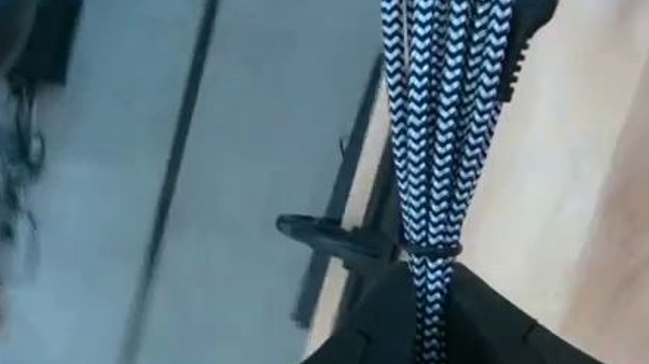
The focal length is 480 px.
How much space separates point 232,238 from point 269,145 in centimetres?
34.8

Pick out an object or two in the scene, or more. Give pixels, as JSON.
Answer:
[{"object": "black-and-white braided cable", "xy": [428, 111]}]

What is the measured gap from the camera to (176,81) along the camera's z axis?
1.943m

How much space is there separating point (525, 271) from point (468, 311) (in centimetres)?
17.7

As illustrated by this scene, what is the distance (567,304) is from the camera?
0.217 meters

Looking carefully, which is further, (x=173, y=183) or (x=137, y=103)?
(x=137, y=103)

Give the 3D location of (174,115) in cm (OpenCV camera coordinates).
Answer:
(-56.7, -25.3, 193.3)

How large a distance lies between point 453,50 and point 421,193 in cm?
2.5

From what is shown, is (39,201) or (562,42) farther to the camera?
(39,201)

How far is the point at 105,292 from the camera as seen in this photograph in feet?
7.020

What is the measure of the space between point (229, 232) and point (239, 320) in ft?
0.988

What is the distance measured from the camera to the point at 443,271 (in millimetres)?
85

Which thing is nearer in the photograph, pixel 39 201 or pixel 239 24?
pixel 239 24

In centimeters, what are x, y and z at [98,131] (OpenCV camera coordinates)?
(-99.6, -21.9, 226.7)

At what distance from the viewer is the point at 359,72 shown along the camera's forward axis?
55.32 inches

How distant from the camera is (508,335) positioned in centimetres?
6.6

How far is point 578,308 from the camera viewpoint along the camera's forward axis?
0.702 feet

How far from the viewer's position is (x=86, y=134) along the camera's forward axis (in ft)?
7.636
